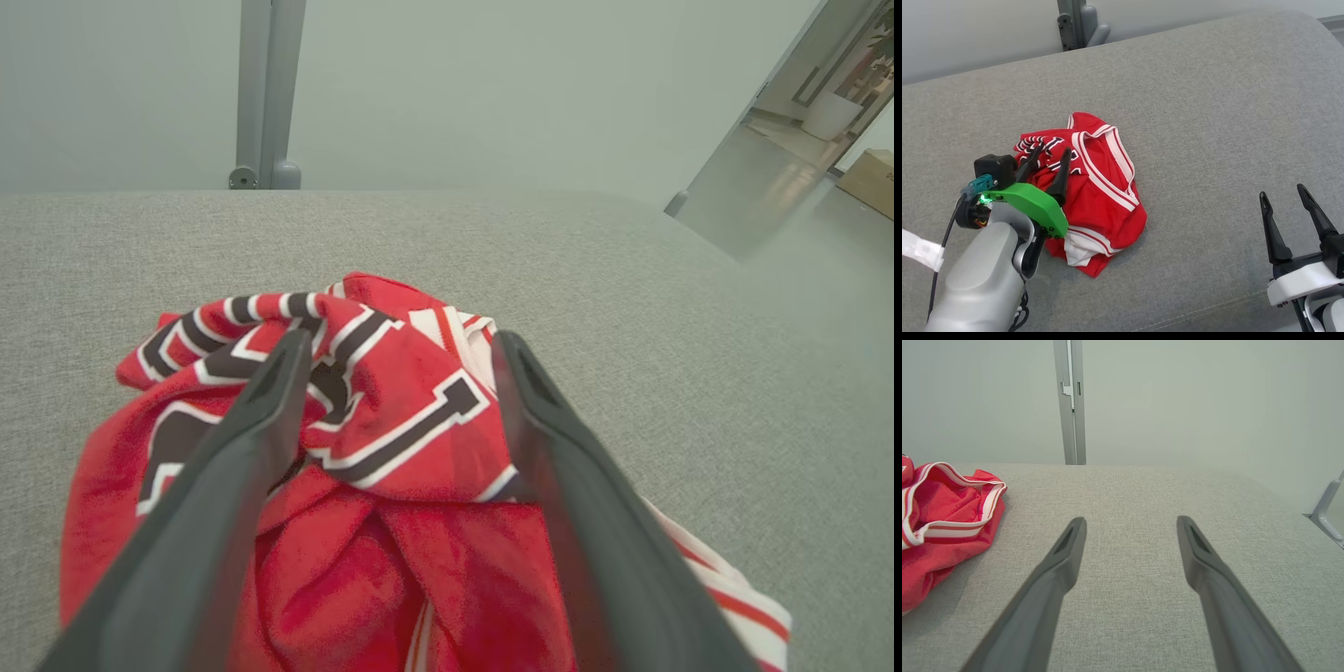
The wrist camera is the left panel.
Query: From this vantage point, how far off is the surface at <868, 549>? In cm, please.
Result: 26.2 cm.
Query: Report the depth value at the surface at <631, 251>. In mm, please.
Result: 437 mm.
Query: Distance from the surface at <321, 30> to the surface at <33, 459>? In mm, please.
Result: Approximately 508 mm.
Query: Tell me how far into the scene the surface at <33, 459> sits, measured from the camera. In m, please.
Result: Somewhere near 0.134 m.
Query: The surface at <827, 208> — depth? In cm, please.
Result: It's about 241.7 cm away.
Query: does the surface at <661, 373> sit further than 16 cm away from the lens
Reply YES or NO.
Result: YES.
